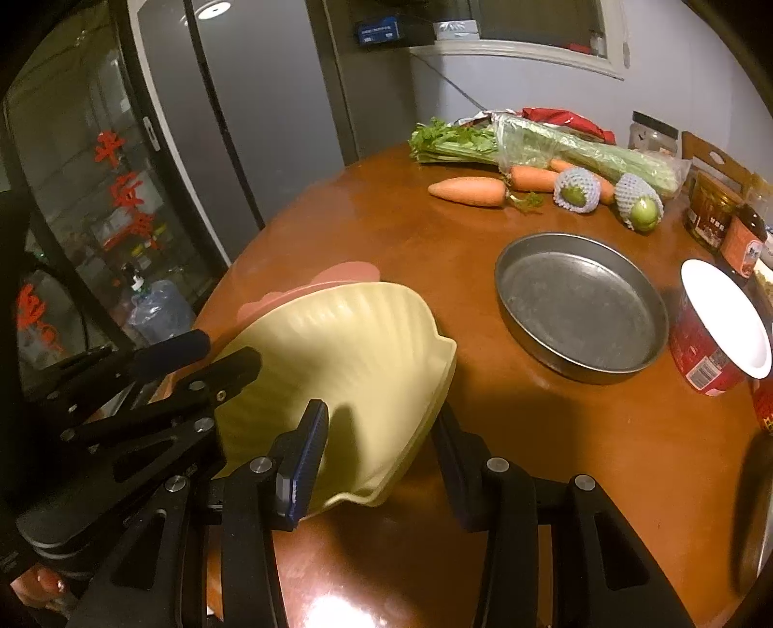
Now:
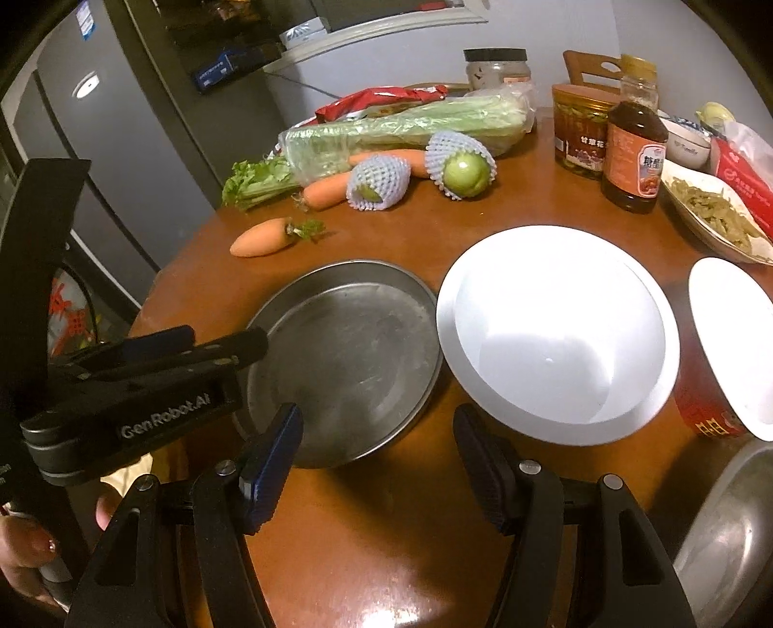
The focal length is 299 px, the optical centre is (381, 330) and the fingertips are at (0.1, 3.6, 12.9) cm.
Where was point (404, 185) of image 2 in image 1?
[597, 201]
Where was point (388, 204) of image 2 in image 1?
[585, 210]
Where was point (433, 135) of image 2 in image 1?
[624, 173]
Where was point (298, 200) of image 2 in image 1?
[504, 174]
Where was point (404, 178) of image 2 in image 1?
[598, 196]
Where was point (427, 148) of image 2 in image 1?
[619, 180]
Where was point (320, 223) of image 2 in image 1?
[540, 200]
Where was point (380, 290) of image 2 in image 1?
[601, 270]
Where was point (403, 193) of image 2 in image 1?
[595, 207]
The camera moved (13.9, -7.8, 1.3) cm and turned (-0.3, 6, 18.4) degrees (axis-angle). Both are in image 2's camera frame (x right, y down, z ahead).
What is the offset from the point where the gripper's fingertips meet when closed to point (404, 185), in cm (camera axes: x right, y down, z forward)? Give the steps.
In image 1: (597, 201)
Lens distortion: too large to triangulate
Estimated depth ≈ 25.7 cm
Right of the camera ≈ 2.1 cm
Down from the camera ≈ -13.7 cm
Offset = (right, down, depth) − fingertips = (2.1, -13.7, 25.7) − (0.1, 3.6, 12.9) = (2.0, -17.3, 12.8) cm
Would the fingertips close on that exact spot? no
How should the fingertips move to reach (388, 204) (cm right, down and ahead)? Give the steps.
In image 1: (585, 210)
Lens distortion: too large to triangulate
Estimated depth ≈ 26.0 cm
Right of the camera ≈ 0.6 cm
Down from the camera ≈ -11.7 cm
Offset = (right, down, depth) − fingertips = (0.6, -11.7, 26.0) − (0.1, 3.6, 12.9) = (0.5, -15.3, 13.1) cm
Would the fingertips close on that exact spot? no
